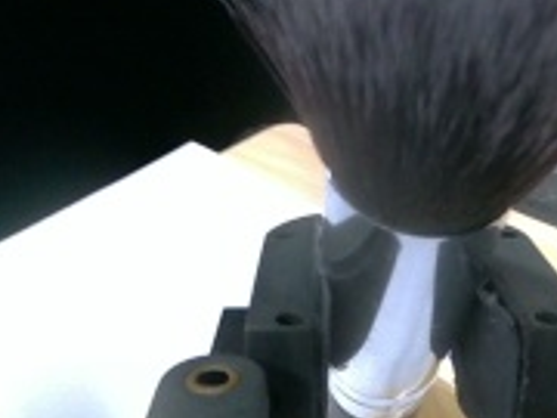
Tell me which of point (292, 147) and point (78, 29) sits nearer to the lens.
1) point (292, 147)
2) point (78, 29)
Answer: 1
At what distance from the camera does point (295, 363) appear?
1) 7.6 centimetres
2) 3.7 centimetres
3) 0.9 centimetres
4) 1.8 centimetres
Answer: 1
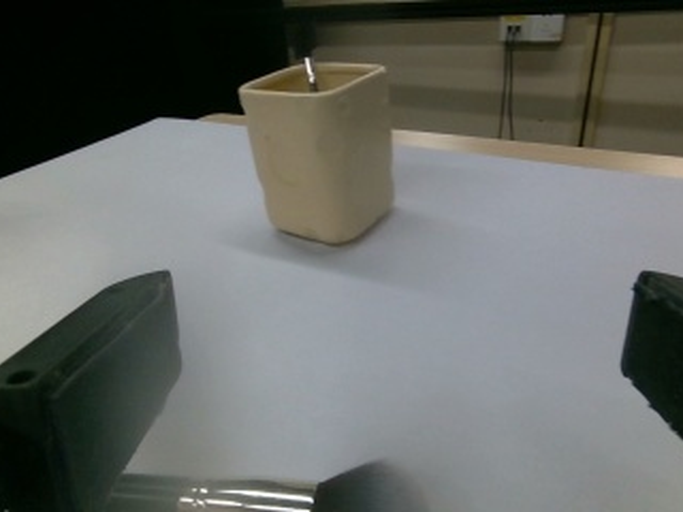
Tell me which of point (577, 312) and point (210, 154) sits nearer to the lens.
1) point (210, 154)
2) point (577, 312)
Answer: 2
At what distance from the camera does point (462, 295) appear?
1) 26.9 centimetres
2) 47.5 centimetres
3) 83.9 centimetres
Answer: 1
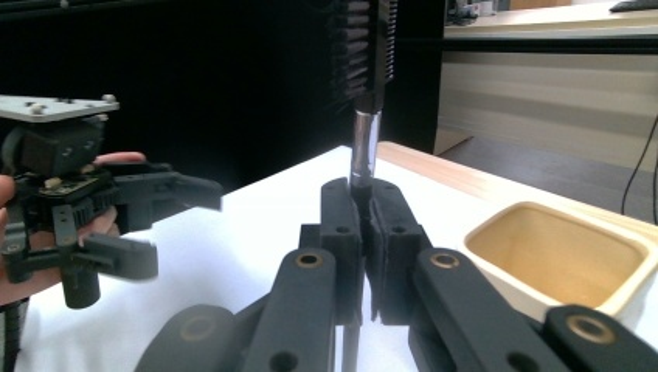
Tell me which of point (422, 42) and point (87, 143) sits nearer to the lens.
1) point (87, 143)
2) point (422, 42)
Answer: 1
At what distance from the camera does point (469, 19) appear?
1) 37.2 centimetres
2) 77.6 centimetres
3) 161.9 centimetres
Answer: 3
